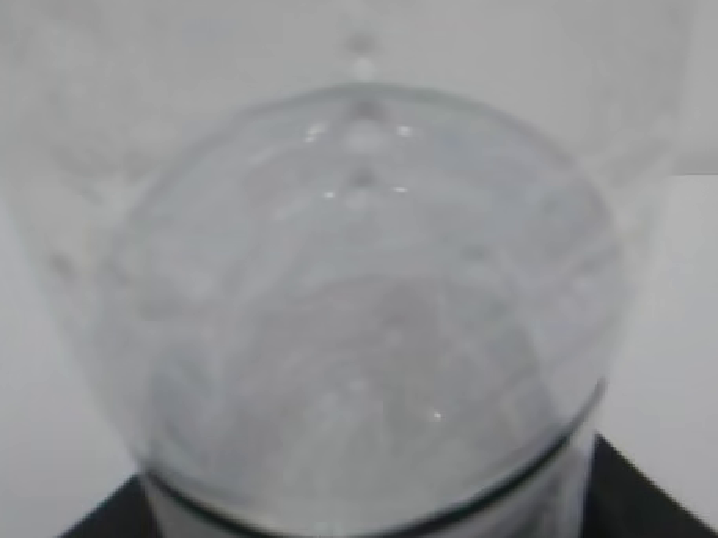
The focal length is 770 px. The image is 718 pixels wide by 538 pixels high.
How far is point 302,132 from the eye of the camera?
349mm

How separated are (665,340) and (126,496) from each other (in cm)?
21.4

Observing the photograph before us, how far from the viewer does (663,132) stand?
34.7 cm

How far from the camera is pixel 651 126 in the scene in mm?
345

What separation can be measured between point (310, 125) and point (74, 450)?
0.576 feet

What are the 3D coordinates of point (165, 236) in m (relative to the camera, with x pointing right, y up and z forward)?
(-0.076, 0.013, 0.305)

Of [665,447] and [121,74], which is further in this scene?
[121,74]

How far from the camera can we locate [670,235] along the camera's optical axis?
0.31 meters

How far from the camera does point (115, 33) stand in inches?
13.03

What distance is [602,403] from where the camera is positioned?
0.780 feet

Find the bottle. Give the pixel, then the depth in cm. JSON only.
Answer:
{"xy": [354, 107], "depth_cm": 34.7}

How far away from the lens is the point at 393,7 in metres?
0.32

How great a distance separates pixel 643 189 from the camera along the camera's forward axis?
33.3cm

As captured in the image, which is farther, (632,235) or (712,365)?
(632,235)

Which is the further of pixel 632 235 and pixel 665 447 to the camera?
pixel 632 235

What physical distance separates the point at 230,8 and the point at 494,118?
12.3 centimetres

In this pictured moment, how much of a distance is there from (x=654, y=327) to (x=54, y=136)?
27.4 centimetres

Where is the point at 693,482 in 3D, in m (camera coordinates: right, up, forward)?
(0.094, -0.060, 0.214)
